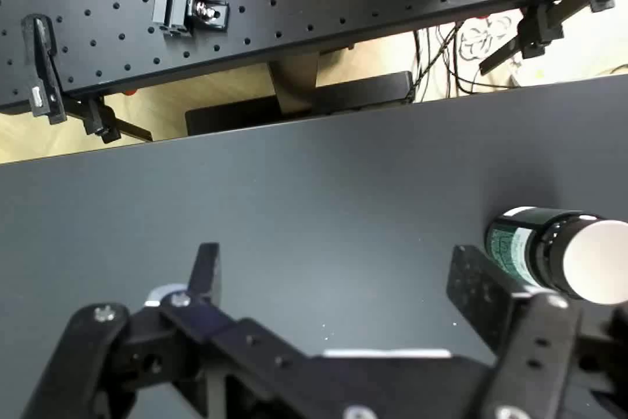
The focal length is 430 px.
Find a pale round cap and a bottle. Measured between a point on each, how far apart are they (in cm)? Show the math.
Pale round cap: pixel (595, 255), depth ≈ 27.9 cm
Bottle: pixel (559, 248), depth ≈ 28.9 cm
Difference in the image plane ≈ 1.7 cm
Depth difference = 28.9 - 27.9 = 1.0 cm
Straight-line distance = sqrt(difference in the image plane^2 + depth difference^2) = sqrt(1.7^2 + 1.0^2) = 2.0 cm
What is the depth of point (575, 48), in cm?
105.4
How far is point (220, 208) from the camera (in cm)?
42.7
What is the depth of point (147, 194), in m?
0.435
